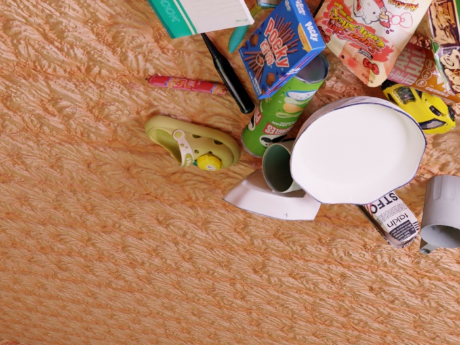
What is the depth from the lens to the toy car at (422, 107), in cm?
93.8
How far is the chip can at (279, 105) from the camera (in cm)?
99.4
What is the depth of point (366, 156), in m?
0.920
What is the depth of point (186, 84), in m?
1.045
